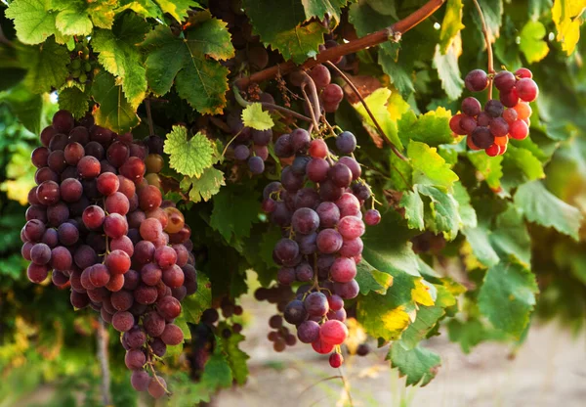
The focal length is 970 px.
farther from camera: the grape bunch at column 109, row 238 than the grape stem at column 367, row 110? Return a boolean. false
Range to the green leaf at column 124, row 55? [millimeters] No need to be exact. 716 millimetres
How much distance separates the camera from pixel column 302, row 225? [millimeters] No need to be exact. 713 millimetres
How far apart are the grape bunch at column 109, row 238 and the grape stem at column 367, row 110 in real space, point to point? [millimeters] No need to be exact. 246 millimetres
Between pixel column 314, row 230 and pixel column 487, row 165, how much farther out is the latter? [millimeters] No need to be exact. 237 millimetres
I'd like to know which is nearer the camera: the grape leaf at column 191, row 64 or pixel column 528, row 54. the grape leaf at column 191, row 64
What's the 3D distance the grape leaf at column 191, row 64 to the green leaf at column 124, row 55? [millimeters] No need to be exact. 55 millimetres
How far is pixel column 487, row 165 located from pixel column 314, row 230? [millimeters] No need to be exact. 301 millimetres
